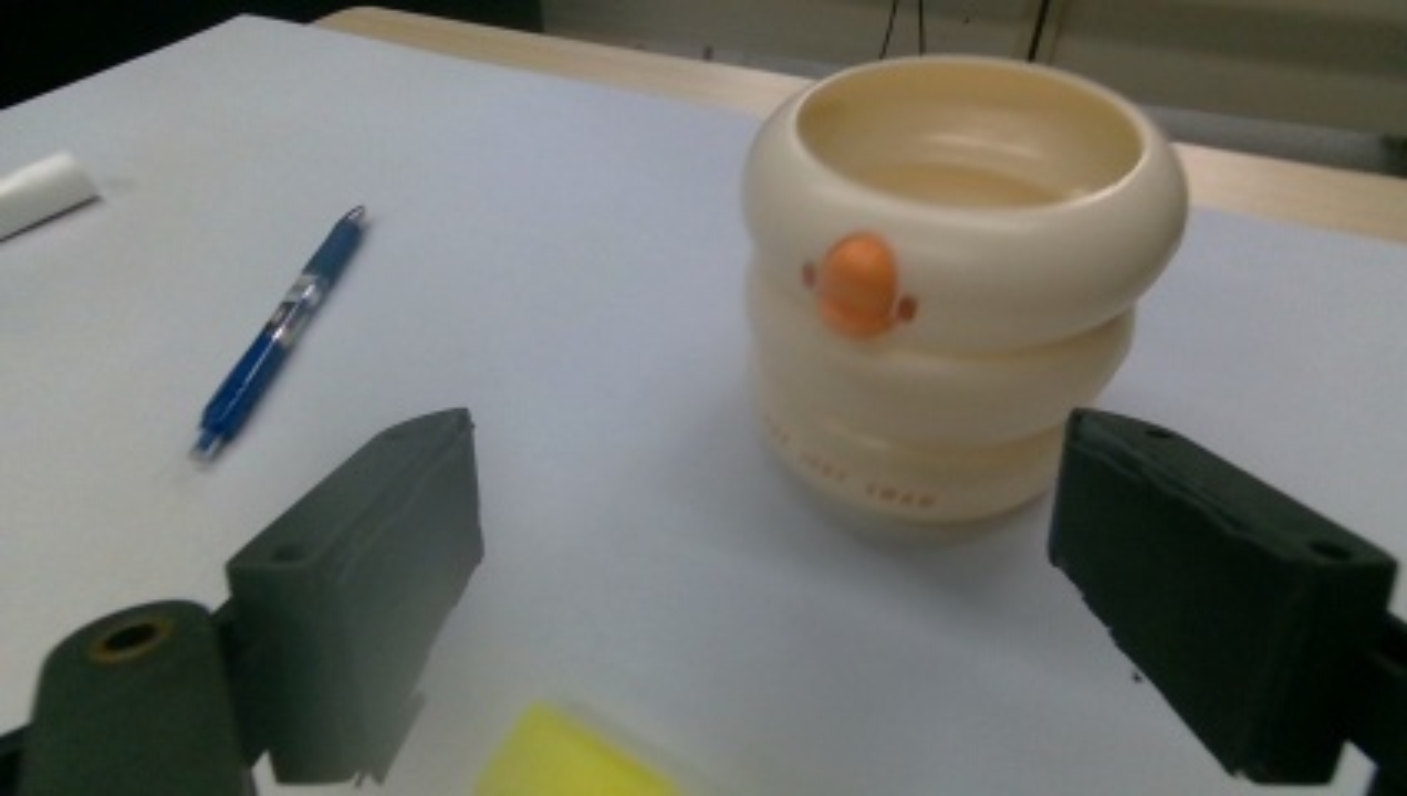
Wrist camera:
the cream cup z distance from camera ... 14.6 cm
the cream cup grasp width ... 8.9 cm
